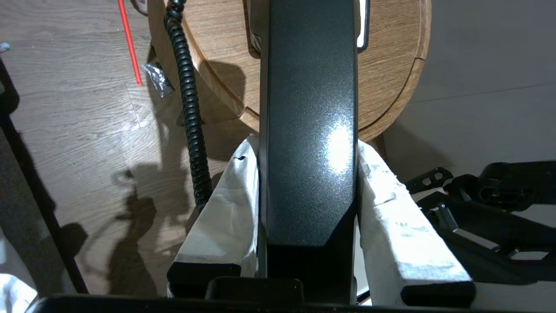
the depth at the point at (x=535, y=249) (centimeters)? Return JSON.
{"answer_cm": 29.6}
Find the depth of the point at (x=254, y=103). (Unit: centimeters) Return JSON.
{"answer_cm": 31.8}
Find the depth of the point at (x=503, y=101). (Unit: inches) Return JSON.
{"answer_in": 30.7}
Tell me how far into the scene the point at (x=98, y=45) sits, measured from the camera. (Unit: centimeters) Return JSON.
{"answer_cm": 75.1}
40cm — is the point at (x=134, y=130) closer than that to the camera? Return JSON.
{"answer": false}
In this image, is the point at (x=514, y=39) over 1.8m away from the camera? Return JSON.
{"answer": false}
